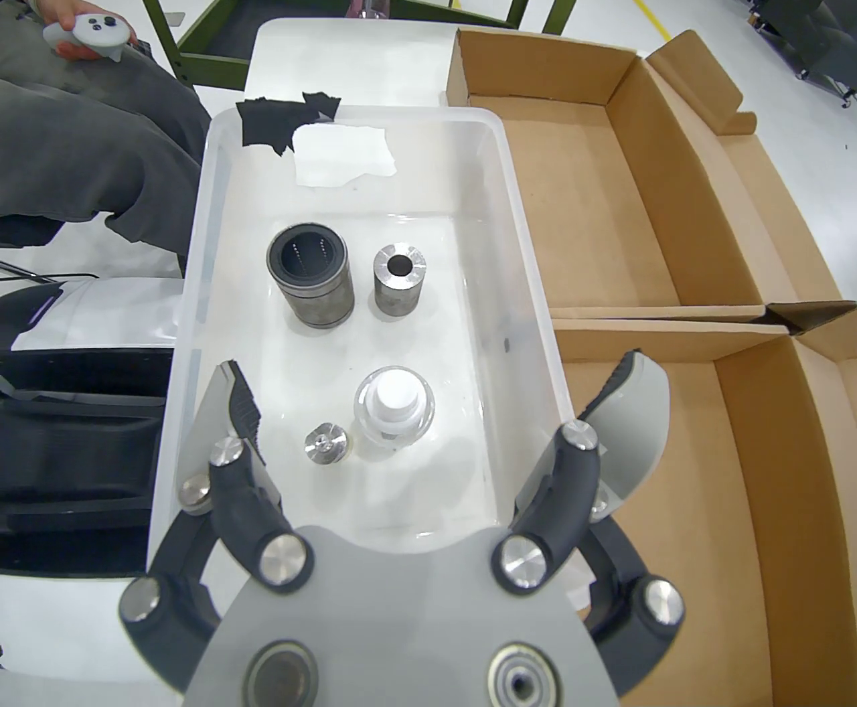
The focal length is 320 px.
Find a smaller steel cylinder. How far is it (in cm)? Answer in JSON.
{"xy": [400, 279], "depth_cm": 23.0}
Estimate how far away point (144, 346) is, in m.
0.47
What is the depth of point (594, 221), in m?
0.33
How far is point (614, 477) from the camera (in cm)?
8.4
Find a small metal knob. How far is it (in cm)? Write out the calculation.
Position in the image: (326, 444)
Edges: (310, 459), (344, 430)
Span in pixels = √((344 - 310)² + (459 - 430)²) = 45 px
Real span ≈ 2.5 cm
Depth = focal length × real span / span in pixels = 320 × 2.5 / 45 = 17.8 cm
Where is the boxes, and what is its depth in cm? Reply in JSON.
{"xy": [589, 201], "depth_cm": 33.3}
